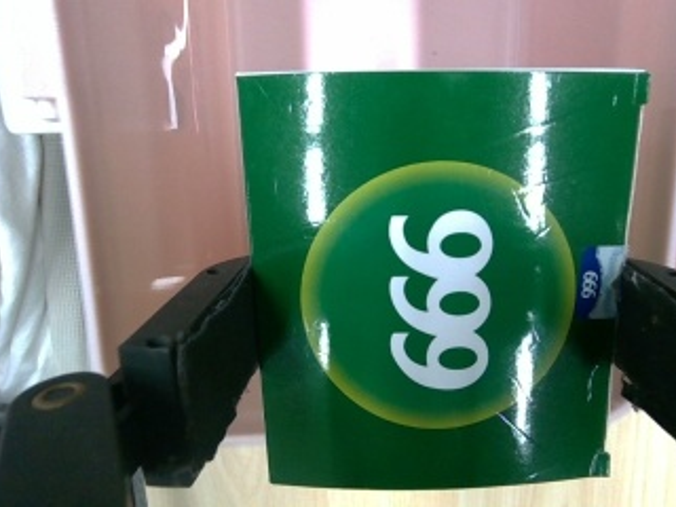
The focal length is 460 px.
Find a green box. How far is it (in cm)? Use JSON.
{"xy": [440, 180], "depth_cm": 8.2}
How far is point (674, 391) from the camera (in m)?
0.076
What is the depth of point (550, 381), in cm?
9.1
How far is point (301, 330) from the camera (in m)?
0.089
